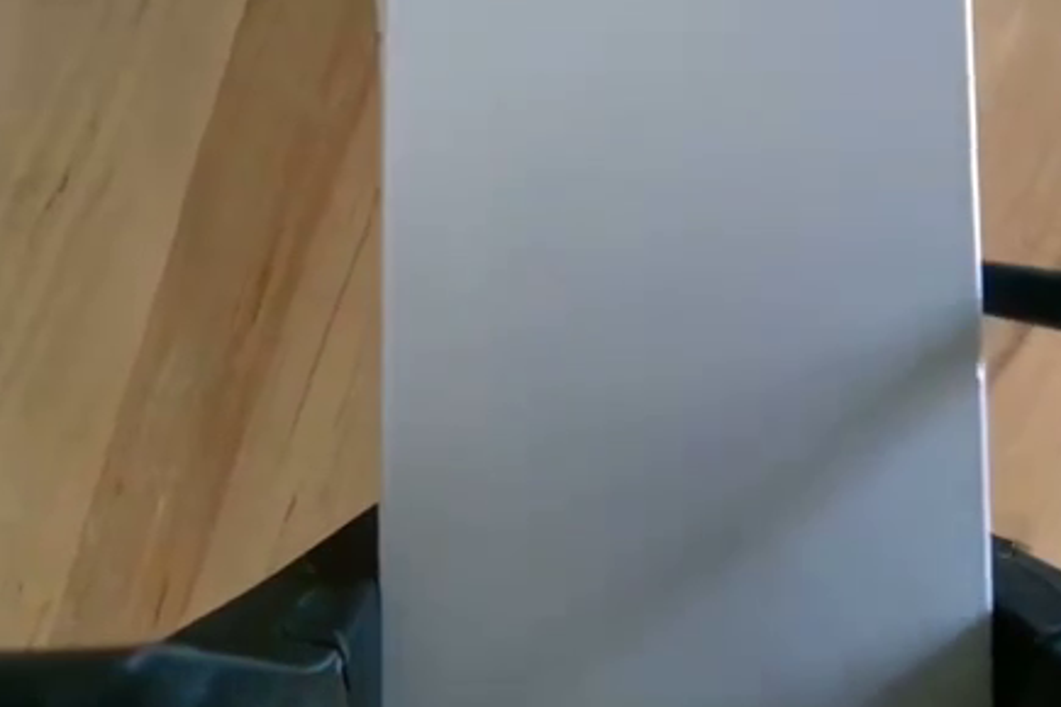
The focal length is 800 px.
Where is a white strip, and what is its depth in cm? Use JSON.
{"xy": [689, 544], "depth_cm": 7.0}
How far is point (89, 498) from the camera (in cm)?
18.4
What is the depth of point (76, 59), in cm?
16.4
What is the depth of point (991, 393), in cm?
17.8
